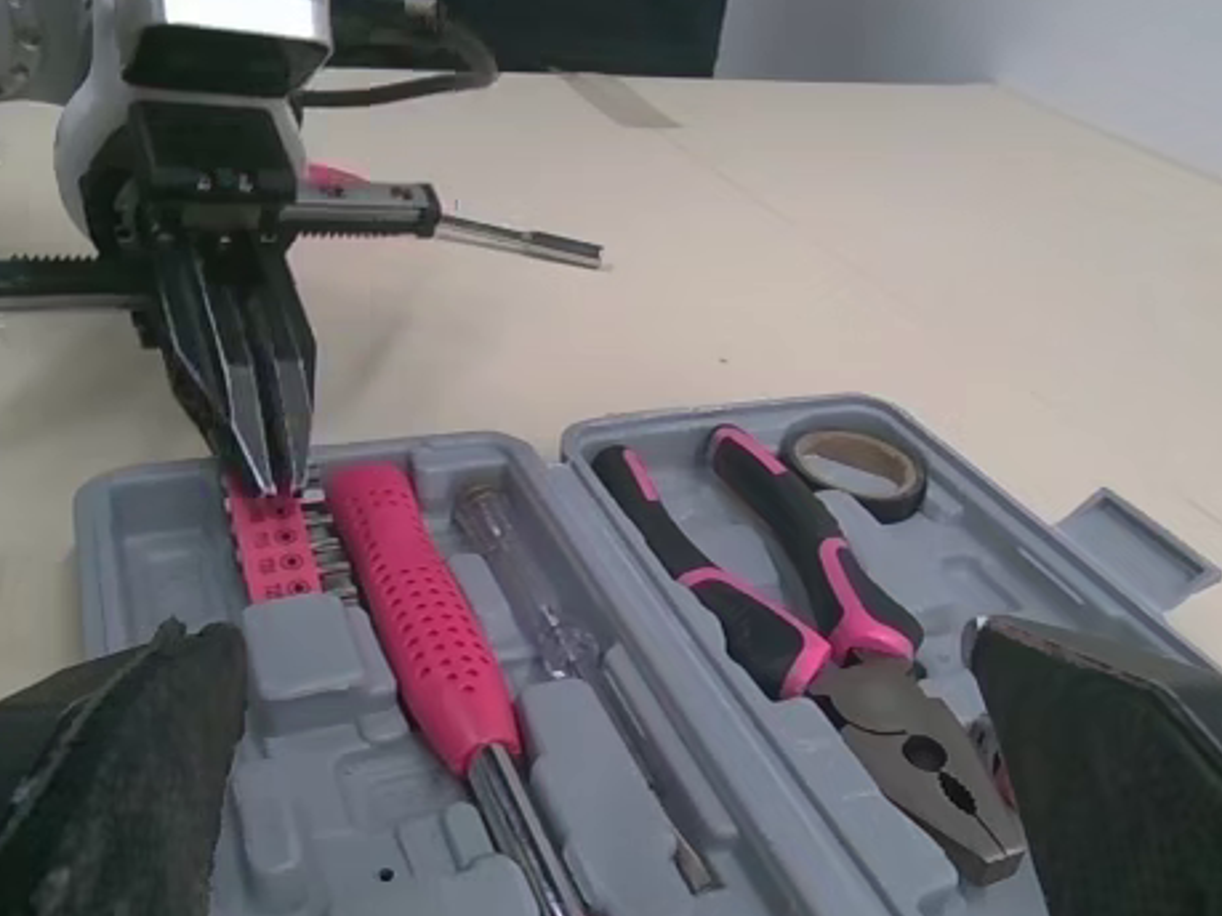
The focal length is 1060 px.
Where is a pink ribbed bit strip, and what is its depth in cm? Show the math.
Pixel: (278, 557)
Edge pixels: (236, 543), (306, 528)
Apparent span = sqrt((306 - 236)^2 + (543 - 528)^2) = 72 px
True span ≈ 1.7 cm
Depth = focal length * true span / apparent span = 1060 * 1.7 / 72 = 25.0 cm
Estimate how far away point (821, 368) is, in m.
0.407
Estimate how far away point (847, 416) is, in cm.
33.8
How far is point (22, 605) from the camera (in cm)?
25.0
